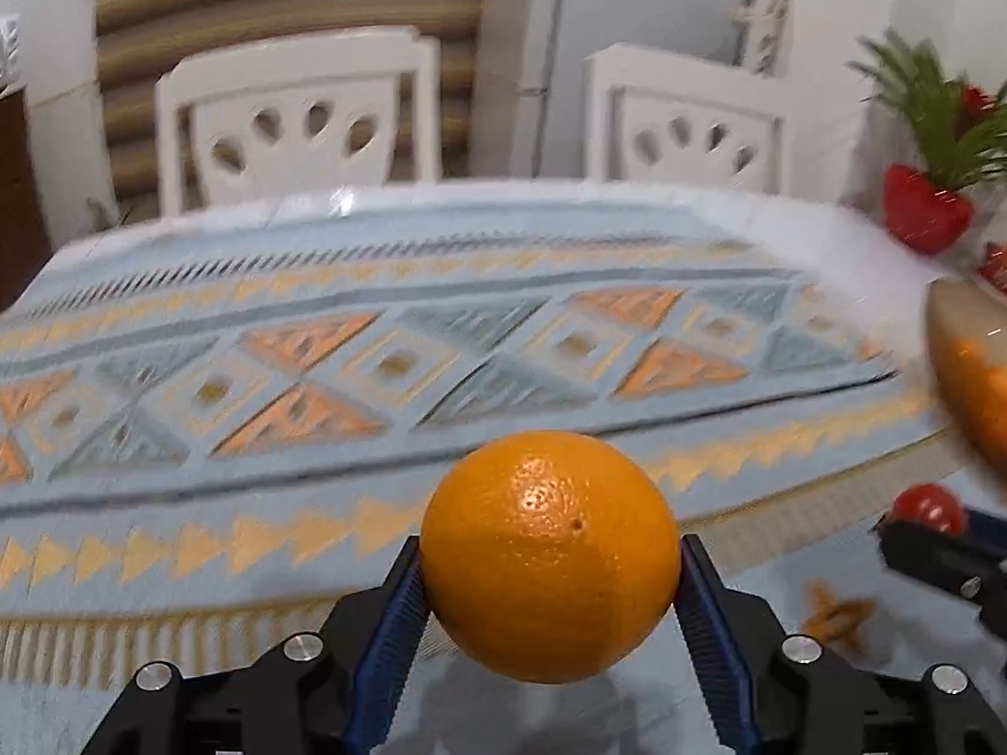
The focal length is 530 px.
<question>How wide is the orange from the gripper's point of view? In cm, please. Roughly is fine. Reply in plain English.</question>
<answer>My estimate is 5 cm.</answer>
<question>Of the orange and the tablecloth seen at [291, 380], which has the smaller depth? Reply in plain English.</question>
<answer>That would be the orange.</answer>
